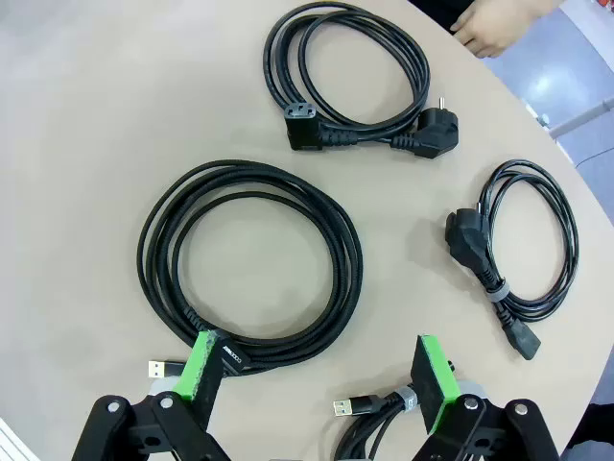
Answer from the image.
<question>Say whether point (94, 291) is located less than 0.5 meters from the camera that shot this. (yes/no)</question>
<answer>yes</answer>
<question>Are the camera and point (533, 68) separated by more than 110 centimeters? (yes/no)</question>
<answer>yes</answer>
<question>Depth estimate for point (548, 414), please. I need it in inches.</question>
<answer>Close to 10.9 inches.</answer>
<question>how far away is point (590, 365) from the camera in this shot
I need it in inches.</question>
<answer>Roughly 11.7 inches from the viewpoint.</answer>
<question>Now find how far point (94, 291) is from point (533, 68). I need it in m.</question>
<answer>Approximately 2.234 meters.</answer>
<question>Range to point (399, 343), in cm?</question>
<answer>Maybe 25.9 centimeters.</answer>
